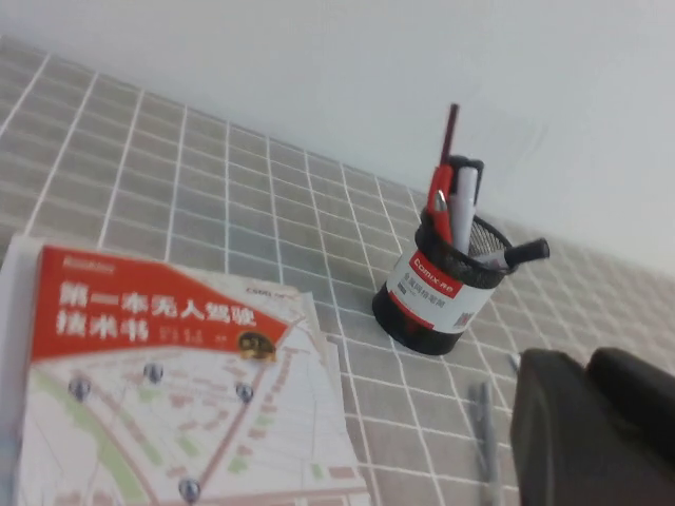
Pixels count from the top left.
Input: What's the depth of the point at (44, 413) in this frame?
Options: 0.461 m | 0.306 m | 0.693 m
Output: 0.306 m
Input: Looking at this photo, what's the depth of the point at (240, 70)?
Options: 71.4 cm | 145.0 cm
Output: 71.4 cm
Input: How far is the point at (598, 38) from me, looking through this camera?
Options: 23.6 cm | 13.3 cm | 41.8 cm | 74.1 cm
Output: 74.1 cm
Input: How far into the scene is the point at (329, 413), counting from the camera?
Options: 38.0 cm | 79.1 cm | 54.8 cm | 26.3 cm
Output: 38.0 cm
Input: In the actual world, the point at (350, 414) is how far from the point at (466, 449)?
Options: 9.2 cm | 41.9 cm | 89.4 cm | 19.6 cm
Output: 9.2 cm
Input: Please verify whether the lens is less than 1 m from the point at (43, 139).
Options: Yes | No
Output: Yes
